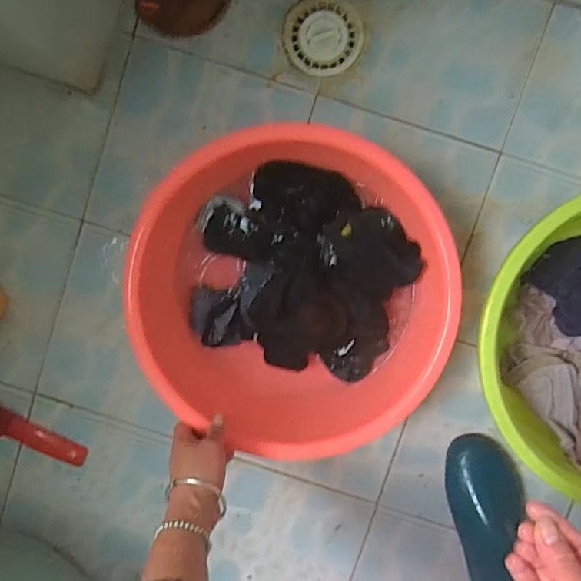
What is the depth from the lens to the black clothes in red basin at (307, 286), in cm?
55.9
